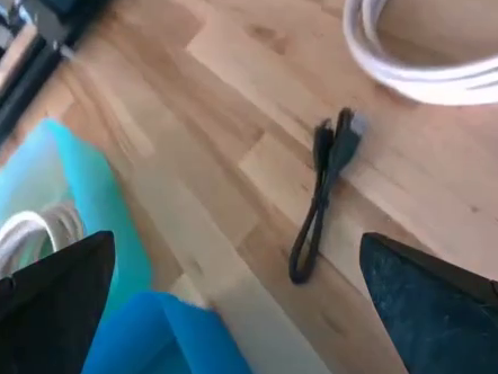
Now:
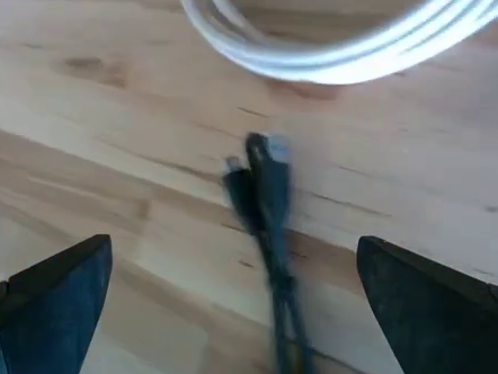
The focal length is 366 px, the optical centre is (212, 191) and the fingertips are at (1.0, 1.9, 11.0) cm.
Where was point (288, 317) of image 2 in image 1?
[313, 226]
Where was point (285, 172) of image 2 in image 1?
[356, 142]
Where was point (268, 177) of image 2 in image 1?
[341, 139]
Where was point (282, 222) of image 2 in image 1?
[339, 170]
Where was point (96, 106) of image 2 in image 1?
[259, 61]
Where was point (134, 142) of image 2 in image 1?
[272, 91]
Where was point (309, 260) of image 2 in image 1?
[344, 198]
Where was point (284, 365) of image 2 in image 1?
[298, 254]
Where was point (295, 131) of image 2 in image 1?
[377, 119]
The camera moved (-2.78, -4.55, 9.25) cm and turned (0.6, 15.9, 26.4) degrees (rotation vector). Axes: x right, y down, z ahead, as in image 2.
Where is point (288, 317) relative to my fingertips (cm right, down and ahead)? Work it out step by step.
In image 1: (313, 226)
Lens distortion: small
Without the rotation = (313, 226) rotated by (-0.6, -15.9, -26.4) degrees = (218, 204)
Disparity in y = 204 - 317 = -113 px
Pixels from centre = 204 - 191 = 13 px
Depth = (focal length × move down - pixels from centre × move ahead) / disparity = (366 × (-4.55) - 13 × 9.25) / (-113) = (-1665.3 - 120.25) / (-113) = -1785.55 / (-113) = 15.8 cm
Right of the camera = (x - centre x) × depth / focal length = (288 - 212) × 15.8 / 366 = 3.3 cm
Down from the camera = (y - centre y) × depth / focal length = (317 - 191) × 15.8 / 366 = 5.4 cm
Offset = (right, down, depth) - fingertips = (3.3, 5.4, 15.8) - (1.0, 1.9, 11.0) = (2.3, 3.5, 4.8) cm
Would closing now pinch that exact spot? no
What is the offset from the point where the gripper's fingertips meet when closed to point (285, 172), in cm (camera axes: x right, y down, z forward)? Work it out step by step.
In image 1: (356, 142)
Lens distortion: small
Without the rotation = (356, 142) rotated by (-0.6, -15.9, -26.4) degrees = (218, 115)
Disparity in x = 218 - 285 = -67 px
Pixels from centre = 218 - 212 = 6 px
Depth = (focal length × move right - pixels from centre × move ahead) / disparity = (366 × (-2.78) - 6 × 9.25) / (-67) = (-1017.48 - 55.5) / (-67) = -1072.98 / (-67) = 16.0 cm
Right of the camera = (x - centre x) × depth / focal length = (285 - 212) × 16.0 / 366 = 3.2 cm
Down from the camera = (y - centre y) × depth / focal length = (172 - 191) × 16.0 / 366 = -0.8 cm
Offset = (right, down, depth) - fingertips = (3.2, -0.8, 16.0) - (1.0, 1.9, 11.0) = (2.2, -2.7, 5.0) cm
Would closing now pinch that exact spot? no
